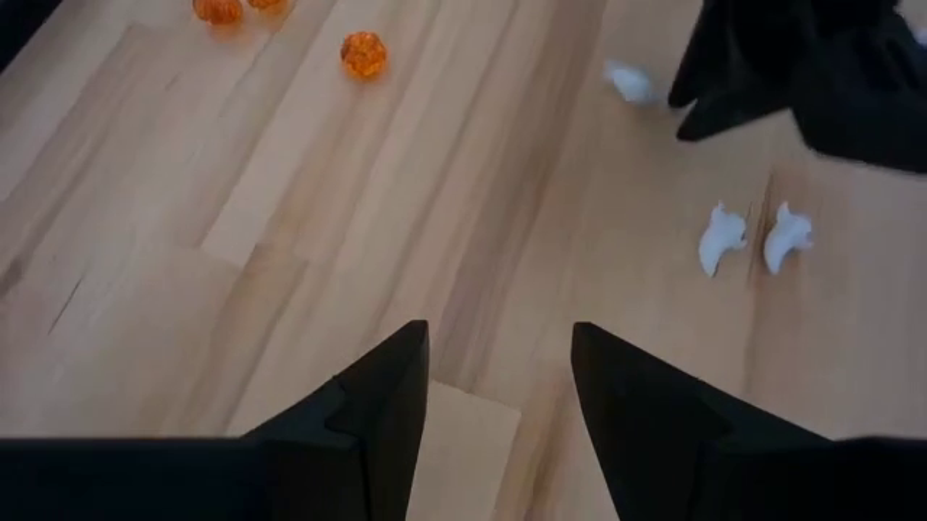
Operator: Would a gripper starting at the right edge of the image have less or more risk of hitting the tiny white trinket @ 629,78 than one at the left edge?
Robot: More
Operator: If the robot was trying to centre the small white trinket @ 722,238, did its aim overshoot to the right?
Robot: No
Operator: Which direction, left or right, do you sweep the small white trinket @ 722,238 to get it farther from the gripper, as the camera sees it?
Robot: Right
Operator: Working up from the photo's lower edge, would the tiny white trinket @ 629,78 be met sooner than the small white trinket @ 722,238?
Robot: No
